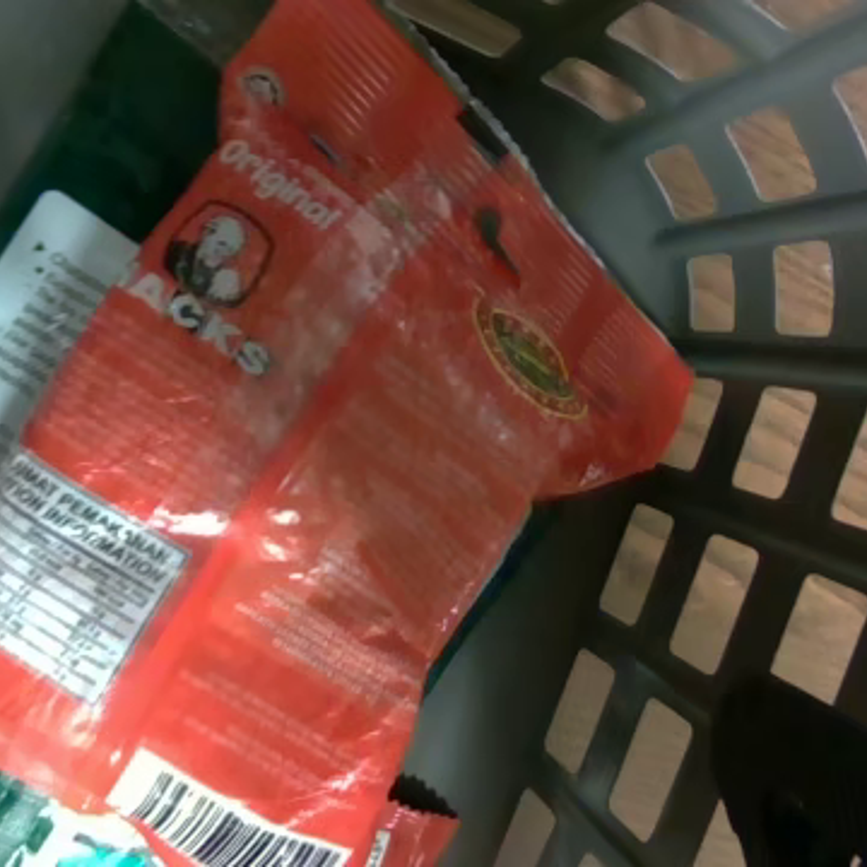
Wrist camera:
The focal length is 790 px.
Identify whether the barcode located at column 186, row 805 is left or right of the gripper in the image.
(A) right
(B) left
B
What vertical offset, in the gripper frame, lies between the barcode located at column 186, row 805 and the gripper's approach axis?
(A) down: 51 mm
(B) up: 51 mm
A
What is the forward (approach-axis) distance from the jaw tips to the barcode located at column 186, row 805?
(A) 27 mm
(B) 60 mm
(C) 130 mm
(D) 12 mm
A
